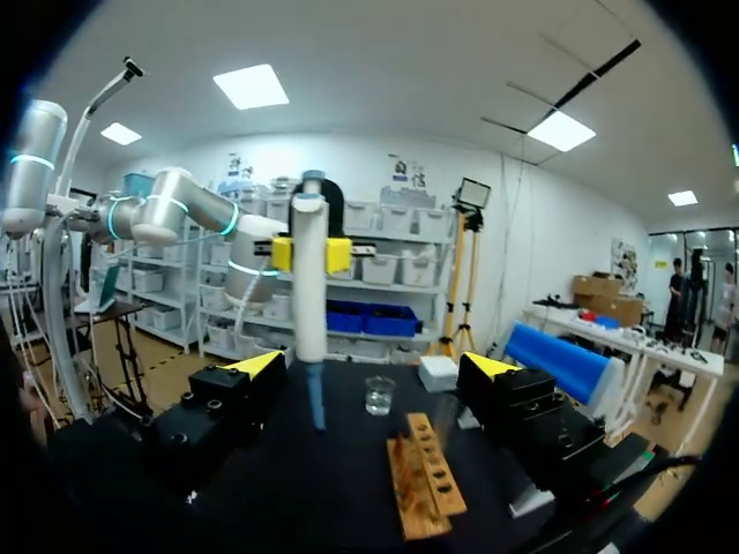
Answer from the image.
the spot at pixel column 477, row 188 z distance from camera:
170 centimeters
further back: the spot at pixel column 351, row 373 or the spot at pixel column 383, row 189:
the spot at pixel column 383, row 189
direct distance the spot at pixel column 351, row 373–the spot at pixel column 383, row 189:
210 centimeters
distance from camera to the spot at pixel column 411, row 283:
194 centimeters
